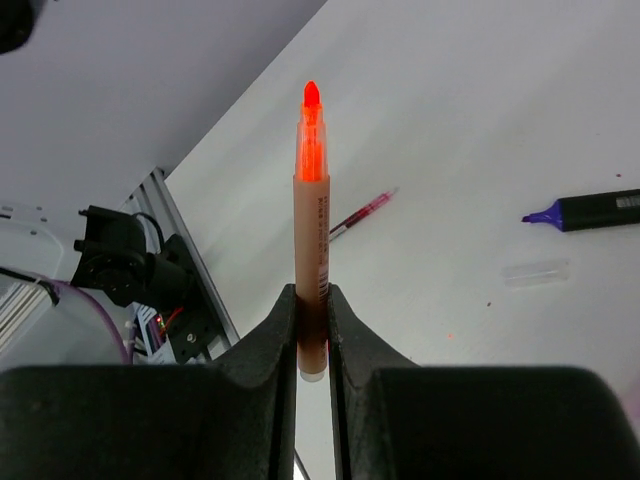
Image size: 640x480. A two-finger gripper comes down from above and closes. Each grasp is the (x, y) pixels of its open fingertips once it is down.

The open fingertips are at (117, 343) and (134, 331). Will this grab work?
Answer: Yes

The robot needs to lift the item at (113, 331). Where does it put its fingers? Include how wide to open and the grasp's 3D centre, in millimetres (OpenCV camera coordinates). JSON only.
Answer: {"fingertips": [[116, 349], [134, 338]], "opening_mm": 38, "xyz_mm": [-263, 141, 529]}

